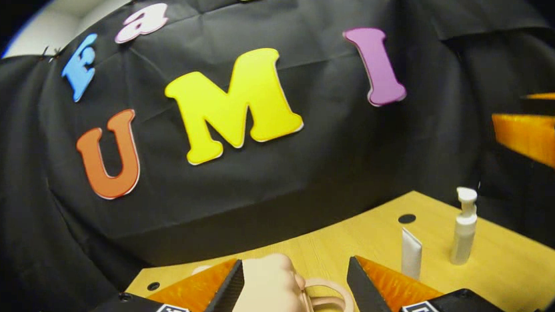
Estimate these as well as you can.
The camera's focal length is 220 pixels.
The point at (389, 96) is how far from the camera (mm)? 564 millimeters
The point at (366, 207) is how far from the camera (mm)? 608 millimeters
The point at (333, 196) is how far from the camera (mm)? 590 millimeters
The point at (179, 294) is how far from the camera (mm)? 77 millimeters
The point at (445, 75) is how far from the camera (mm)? 563 millimeters
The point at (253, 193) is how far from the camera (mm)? 563 millimeters
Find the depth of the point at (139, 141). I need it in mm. 532 millimeters
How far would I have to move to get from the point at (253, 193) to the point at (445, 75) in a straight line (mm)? 849 millimeters
